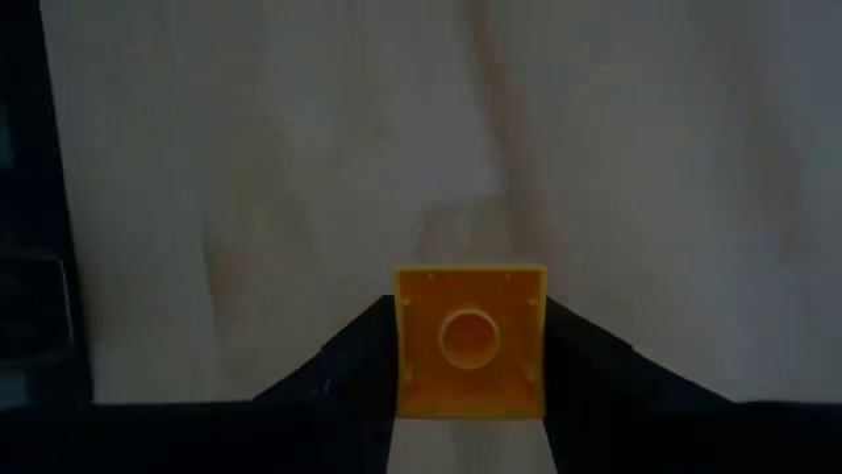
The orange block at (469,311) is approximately 30 mm in width.
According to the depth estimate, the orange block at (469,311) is 85 mm from the camera.
